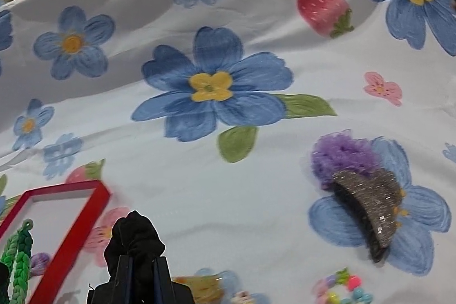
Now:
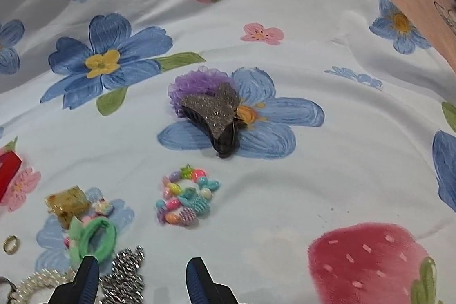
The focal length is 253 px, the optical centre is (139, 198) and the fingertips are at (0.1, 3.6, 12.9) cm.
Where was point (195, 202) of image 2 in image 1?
out of view
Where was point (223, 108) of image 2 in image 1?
[385, 204]
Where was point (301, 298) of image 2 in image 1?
out of view
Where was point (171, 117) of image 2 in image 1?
[313, 188]
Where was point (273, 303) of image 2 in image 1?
out of view
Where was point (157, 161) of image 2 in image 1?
[309, 254]
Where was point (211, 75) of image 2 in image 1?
[360, 145]
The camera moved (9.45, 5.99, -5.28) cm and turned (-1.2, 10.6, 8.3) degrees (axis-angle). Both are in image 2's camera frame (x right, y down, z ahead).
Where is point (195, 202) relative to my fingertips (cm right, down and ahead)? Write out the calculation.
Match in image 1: out of view, so can't triangulate
Depth: about 20.0 cm
Right of the camera = (x - centre x) * depth / focal length = (195 - 139) * 20.0 / 253 = 4.4 cm
Down from the camera = (y - centre y) * depth / focal length = (202 - 198) * 20.0 / 253 = 0.3 cm
Offset = (right, down, depth) - fingertips = (4.4, 0.3, 20.0) - (0.1, 3.6, 12.9) = (4.3, -3.3, 7.1) cm
Is that point where the fingertips would close? no
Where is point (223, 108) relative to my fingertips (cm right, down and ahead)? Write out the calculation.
Match in image 1: (385, 204)
Lens distortion: too large to triangulate
Depth: about 21.9 cm
Right of the camera: about 7.9 cm
Down from the camera: about -8.5 cm
Offset = (right, down, depth) - fingertips = (7.9, -8.5, 21.9) - (0.1, 3.6, 12.9) = (7.8, -12.1, 9.0) cm
Is that point where the fingertips would close? no
